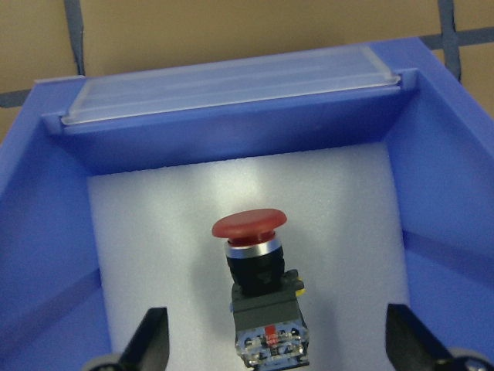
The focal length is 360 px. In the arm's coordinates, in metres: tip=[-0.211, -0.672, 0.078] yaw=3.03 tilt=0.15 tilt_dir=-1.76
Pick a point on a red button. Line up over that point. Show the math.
Red button: at (251, 227)
Where the gripper would land: (272, 303)
Offset right in the image ≈ -0.009 m
Offset up in the image ≈ 0.038 m
Image right, in the arm's axes = (cos(yaw), sin(yaw)) = (cos(3.03), sin(3.03)) = (-0.994, 0.111)
Image up, in the arm's axes = (-sin(yaw), cos(yaw)) = (-0.111, -0.994)
Move = offset right × image right + offset up × image up = -0.009 × (-0.994, 0.111) + 0.038 × (-0.111, -0.994) = (0.005, -0.039) m
New position = tip + move = (-0.211, -0.672) + (0.005, -0.039) = (-0.206, -0.711) m
Length of the move = √(0.005² + (-0.039)²) = 0.039 m
Lined up already (within 0.02 m)? 0.039 ≥ 0.02, so no
